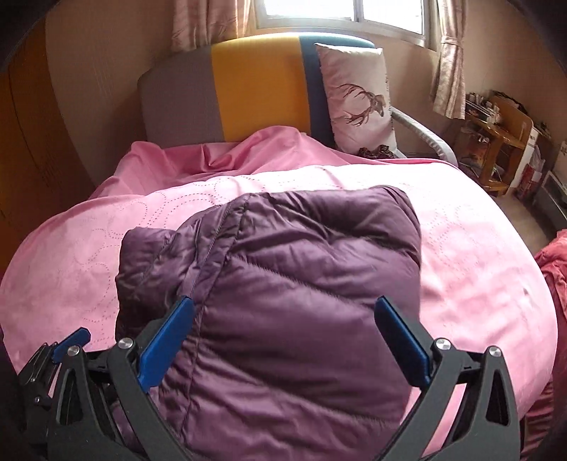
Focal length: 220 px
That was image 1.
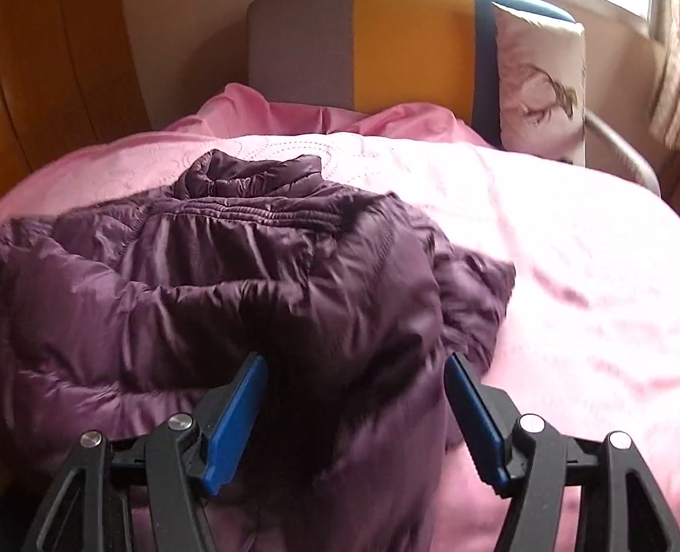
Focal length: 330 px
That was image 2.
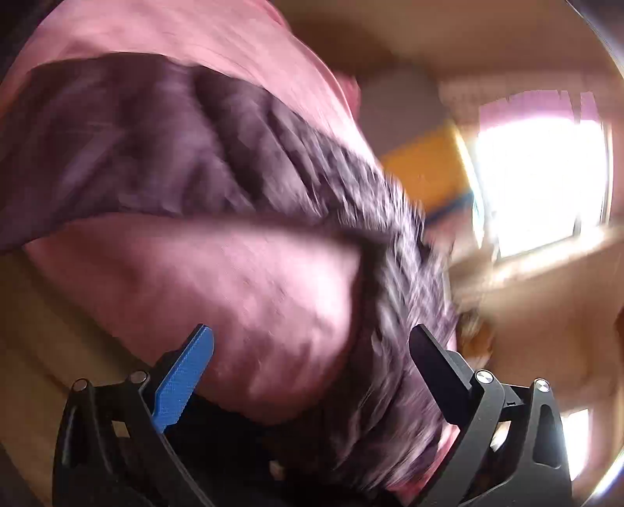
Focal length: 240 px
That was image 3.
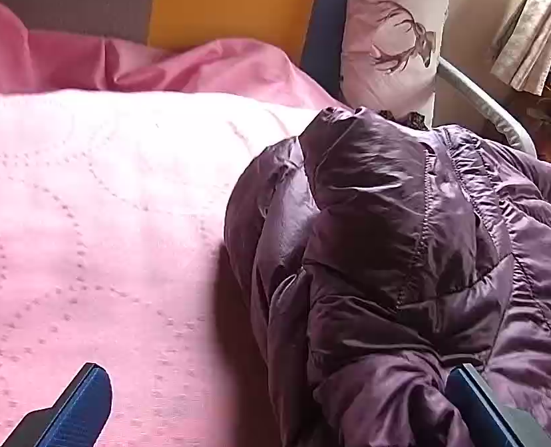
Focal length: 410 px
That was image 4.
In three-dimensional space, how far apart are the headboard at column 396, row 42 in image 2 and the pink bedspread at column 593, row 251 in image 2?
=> 87.8 cm.
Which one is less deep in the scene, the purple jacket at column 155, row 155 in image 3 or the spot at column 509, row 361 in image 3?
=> The purple jacket at column 155, row 155 in image 3.
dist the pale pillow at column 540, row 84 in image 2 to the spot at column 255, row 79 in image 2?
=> 90.4 cm.
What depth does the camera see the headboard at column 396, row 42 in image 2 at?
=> 82.6 cm.
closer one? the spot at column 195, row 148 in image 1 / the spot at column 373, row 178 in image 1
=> The spot at column 373, row 178 in image 1.
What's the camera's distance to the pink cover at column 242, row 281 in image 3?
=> 14.5 cm.
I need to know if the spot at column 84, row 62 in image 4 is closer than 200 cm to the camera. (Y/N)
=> Y.
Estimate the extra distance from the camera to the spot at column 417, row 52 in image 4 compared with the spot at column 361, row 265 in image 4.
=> 80.3 cm.
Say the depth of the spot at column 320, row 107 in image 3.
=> 36.5 cm.
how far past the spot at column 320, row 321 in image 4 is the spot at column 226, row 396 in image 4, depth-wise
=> 6.3 cm.
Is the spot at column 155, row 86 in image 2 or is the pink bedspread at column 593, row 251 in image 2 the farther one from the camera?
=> The spot at column 155, row 86 in image 2.
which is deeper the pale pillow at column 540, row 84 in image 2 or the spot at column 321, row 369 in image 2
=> The pale pillow at column 540, row 84 in image 2.
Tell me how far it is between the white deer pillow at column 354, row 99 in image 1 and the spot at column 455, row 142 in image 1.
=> 118.4 cm.
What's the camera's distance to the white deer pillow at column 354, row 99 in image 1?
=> 70.4 cm.
